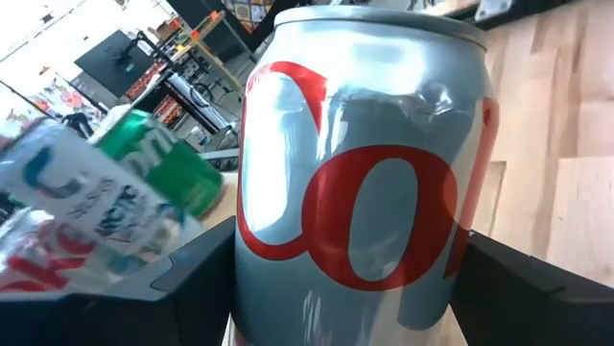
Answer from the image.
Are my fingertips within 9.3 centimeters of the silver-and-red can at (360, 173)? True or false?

True

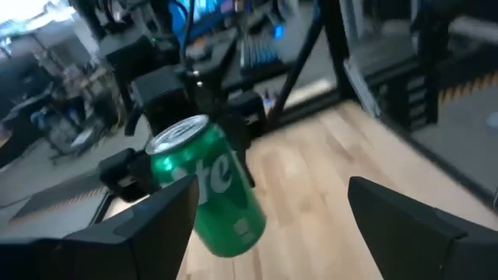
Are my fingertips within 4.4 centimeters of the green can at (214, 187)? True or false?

False

